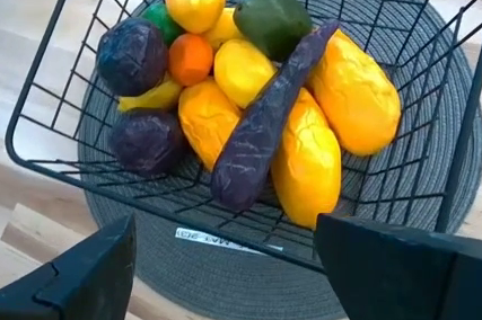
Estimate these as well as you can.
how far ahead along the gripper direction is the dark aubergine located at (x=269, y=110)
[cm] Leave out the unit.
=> 16.3
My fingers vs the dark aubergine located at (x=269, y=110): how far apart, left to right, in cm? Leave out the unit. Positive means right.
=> 4.3
